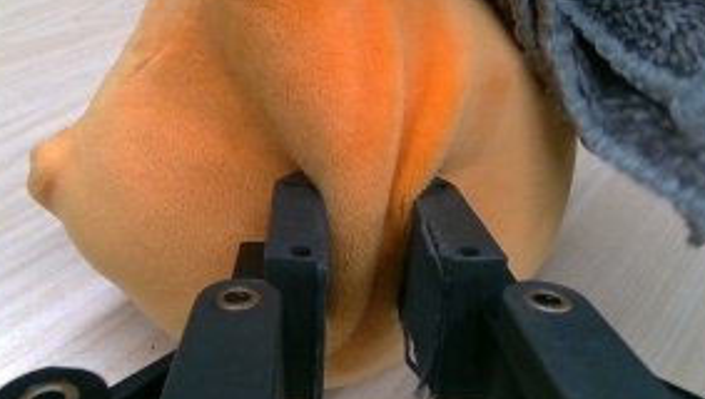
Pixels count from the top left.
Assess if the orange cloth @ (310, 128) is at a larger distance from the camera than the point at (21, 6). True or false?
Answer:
false
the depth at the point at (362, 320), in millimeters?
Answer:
The point at (362, 320) sits about 101 mm away.
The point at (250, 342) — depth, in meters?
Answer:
Its depth is about 0.062 m.
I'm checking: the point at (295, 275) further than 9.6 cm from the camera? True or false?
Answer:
false
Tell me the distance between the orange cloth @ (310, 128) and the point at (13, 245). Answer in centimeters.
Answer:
About 14.4 cm apart.
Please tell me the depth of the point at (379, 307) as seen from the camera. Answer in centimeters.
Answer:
Estimated at 10.0 cm.
